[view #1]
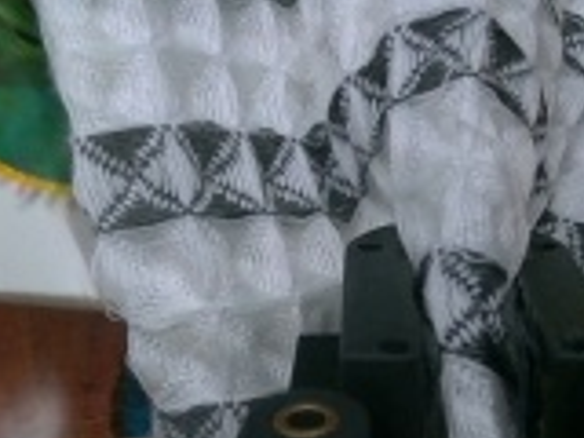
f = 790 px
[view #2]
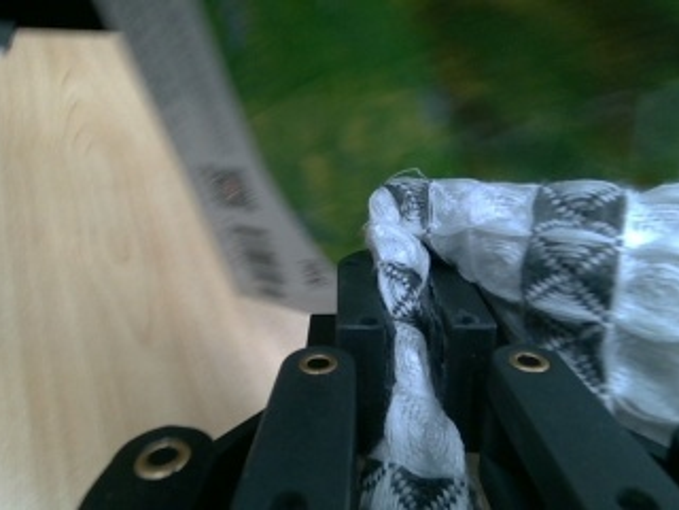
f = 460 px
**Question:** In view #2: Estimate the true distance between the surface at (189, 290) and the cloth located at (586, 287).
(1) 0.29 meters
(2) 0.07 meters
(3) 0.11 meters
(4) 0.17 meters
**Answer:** (4) 0.17 meters

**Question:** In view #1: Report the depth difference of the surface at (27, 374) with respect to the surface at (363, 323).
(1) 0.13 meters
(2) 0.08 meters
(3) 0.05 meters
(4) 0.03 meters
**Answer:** (2) 0.08 meters

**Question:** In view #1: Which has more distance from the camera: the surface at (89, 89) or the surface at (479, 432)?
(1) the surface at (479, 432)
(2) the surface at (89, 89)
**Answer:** (2) the surface at (89, 89)

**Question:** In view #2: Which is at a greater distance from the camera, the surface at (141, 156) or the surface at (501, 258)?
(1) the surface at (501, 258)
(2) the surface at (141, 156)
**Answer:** (2) the surface at (141, 156)

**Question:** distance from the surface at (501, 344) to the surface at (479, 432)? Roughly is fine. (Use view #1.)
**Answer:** 0.01 meters.

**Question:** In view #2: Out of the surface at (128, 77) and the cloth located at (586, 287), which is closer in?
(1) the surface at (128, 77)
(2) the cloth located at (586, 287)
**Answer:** (2) the cloth located at (586, 287)

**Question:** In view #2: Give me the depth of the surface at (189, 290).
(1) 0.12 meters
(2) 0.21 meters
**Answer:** (2) 0.21 meters

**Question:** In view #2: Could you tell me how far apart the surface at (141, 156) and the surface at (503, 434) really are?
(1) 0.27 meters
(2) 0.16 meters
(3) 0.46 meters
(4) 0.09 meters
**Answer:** (1) 0.27 meters

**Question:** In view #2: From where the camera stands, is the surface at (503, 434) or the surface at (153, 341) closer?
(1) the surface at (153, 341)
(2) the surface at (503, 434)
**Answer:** (2) the surface at (503, 434)

